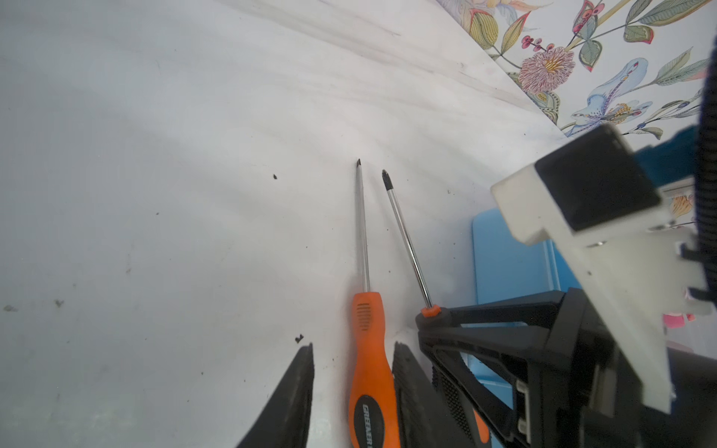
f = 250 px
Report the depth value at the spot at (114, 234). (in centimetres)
12.3 cm.
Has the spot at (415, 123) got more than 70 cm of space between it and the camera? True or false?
False.
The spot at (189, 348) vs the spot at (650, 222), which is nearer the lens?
The spot at (650, 222).
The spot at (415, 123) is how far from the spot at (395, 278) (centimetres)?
15.7 cm.
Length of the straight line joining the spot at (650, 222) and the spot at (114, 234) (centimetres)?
22.0 cm.
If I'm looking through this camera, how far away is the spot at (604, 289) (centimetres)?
9.2 cm.
